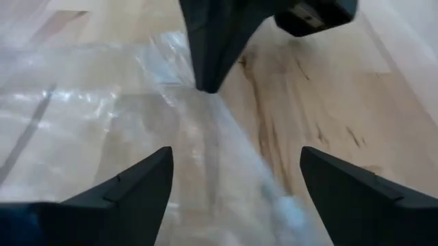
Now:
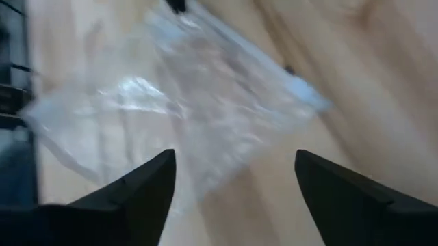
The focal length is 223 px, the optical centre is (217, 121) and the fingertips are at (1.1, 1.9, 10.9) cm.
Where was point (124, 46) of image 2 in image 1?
[92, 54]
